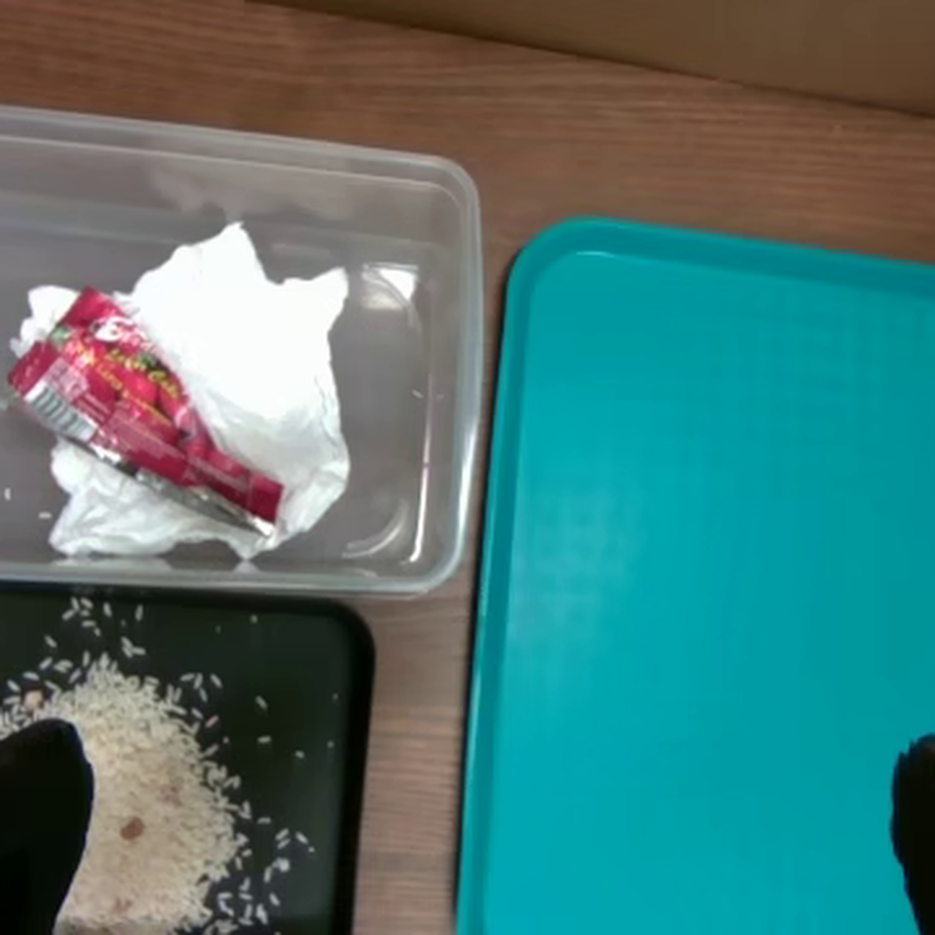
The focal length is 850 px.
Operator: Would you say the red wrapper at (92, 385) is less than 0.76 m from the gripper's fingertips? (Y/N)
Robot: Y
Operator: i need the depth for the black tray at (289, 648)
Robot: Approx. 0.423 m
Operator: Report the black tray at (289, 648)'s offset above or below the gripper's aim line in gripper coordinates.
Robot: 0.194 m down
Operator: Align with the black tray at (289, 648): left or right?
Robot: Left
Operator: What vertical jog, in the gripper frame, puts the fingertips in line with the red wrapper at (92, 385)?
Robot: 0.060 m down
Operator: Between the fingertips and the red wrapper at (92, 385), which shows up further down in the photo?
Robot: The fingertips
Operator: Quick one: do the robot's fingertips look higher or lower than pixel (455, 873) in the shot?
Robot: Higher
